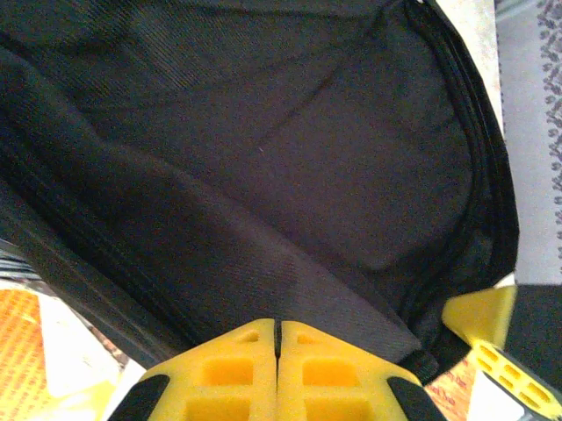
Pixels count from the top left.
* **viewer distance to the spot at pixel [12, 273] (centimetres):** 17.3
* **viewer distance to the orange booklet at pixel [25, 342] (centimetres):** 17.9
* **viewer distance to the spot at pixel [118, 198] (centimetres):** 15.3
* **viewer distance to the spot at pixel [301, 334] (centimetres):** 8.2
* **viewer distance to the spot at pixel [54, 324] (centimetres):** 18.4
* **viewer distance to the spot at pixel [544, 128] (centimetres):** 60.6
